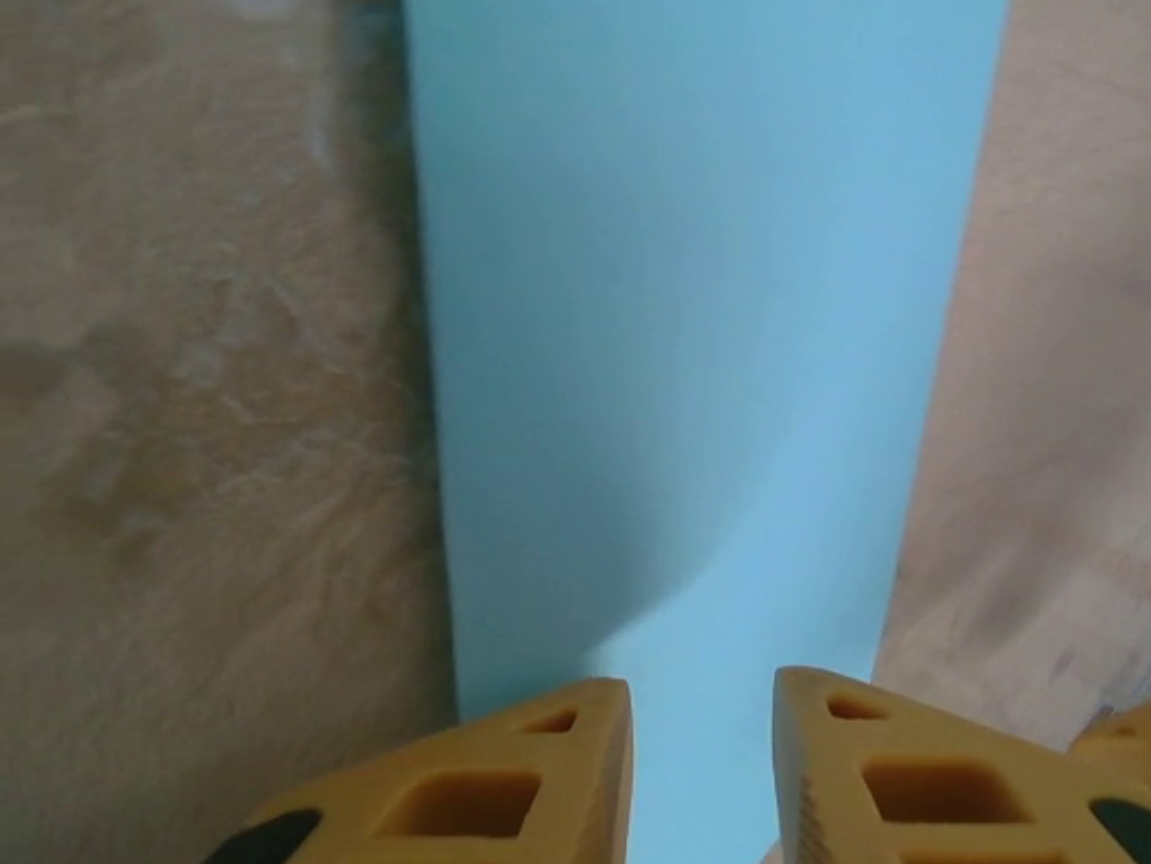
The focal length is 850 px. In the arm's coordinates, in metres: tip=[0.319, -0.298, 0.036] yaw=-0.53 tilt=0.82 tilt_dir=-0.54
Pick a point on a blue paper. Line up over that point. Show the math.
Blue paper: pixel (699, 99)
Where the gripper would land: (595, 634)
Offset right in the image ≈ 0.017 m
Offset up in the image ≈ 0.061 m
Image right, in the arm's axes = (cos(yaw), sin(yaw)) = (cos(-0.53), sin(-0.53)) = (0.863, -0.506)
Image up, in the arm's axes = (-sin(yaw), cos(yaw)) = (0.506, 0.863)
Move = offset right · image right + offset up · image up = 0.017 · (0.863, -0.506) + 0.061 · (0.506, 0.863) = (0.046, 0.044) m
Target = tip + move = (0.319, -0.298) + (0.046, 0.044) = (0.365, -0.254) m
Distance to move = √(0.046² + 0.044²) = 0.064 m
Lined up before the move (within 0.02 m)? 0.064 ≥ 0.02, so no
